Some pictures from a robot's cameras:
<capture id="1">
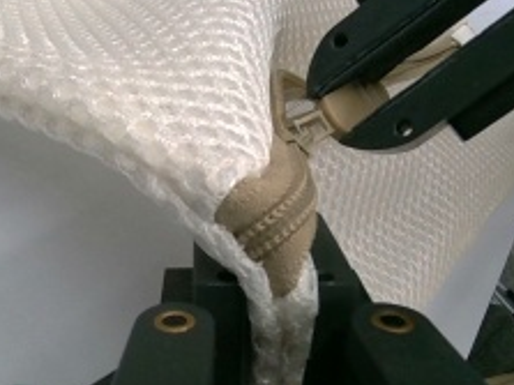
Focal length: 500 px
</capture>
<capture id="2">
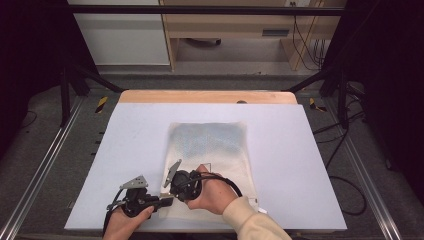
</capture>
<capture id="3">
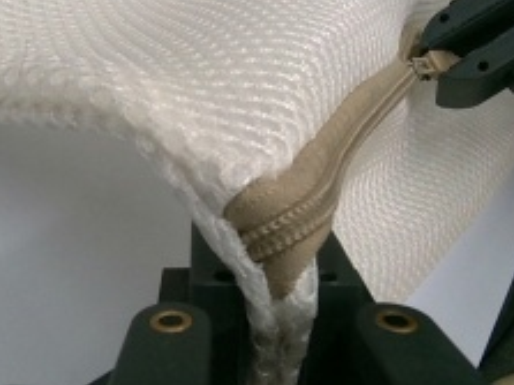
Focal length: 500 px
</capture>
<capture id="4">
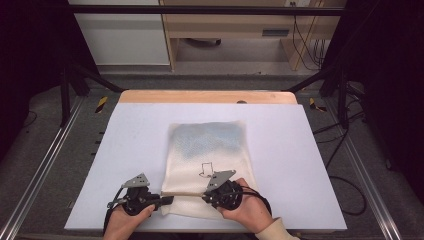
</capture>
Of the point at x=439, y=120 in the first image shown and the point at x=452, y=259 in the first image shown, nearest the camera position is the point at x=439, y=120 in the first image shown.
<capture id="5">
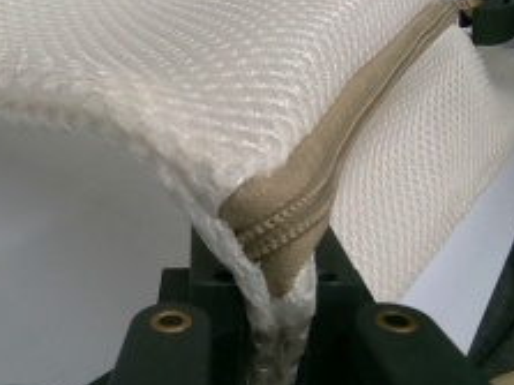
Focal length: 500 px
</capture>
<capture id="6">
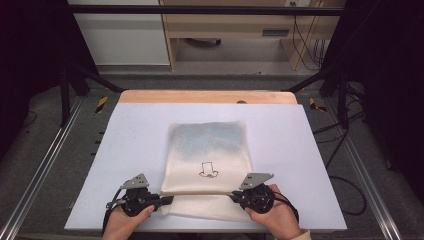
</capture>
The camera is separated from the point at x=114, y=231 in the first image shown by five inches.
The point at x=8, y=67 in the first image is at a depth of three inches.
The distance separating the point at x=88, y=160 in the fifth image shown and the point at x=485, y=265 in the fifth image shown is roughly six inches.
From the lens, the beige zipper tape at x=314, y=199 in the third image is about three inches away.
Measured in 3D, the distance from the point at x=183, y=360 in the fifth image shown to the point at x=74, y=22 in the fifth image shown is four inches.
